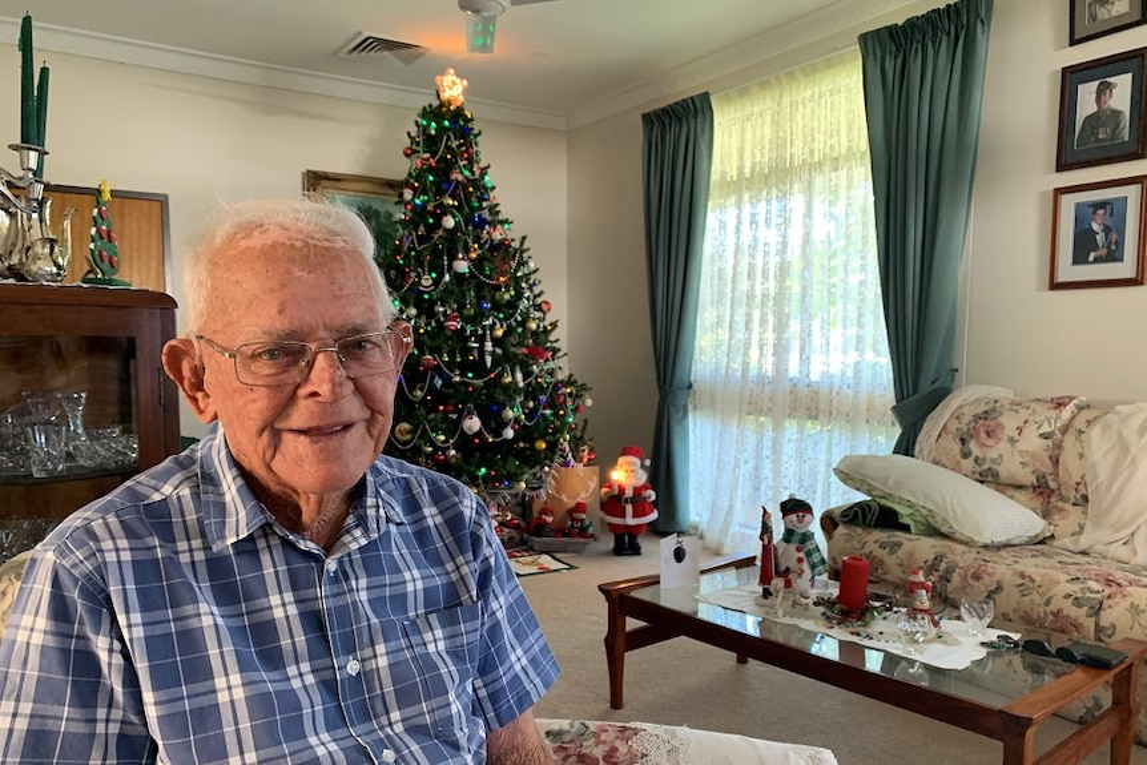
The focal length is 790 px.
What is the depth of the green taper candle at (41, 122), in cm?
177.6
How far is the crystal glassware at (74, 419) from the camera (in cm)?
182.5
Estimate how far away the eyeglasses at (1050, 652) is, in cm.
184.5
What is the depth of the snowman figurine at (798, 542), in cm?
223.4
